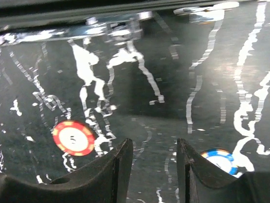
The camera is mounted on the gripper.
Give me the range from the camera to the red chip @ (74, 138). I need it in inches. I'd say 7.9 inches.
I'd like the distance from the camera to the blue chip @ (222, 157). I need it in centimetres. It's about 19.8 centimetres away.
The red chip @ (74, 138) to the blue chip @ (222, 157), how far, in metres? I get 0.143 metres.
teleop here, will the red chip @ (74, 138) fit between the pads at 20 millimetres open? No
